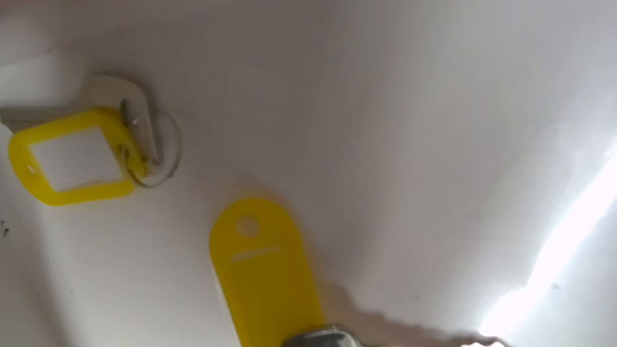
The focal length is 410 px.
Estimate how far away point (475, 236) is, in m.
0.084
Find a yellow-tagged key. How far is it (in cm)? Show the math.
Position in the image: (256, 241)
Endpoints: (228, 307), (313, 278)
Span in pixels = √((313 - 228)² + (307 - 278)²) = 90 px
Real span ≈ 2.4 cm
Distance = focal length · real span / span in pixels = 410 · 2.4 / 90 = 10.9 cm
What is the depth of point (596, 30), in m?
0.063
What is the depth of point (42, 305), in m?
0.153
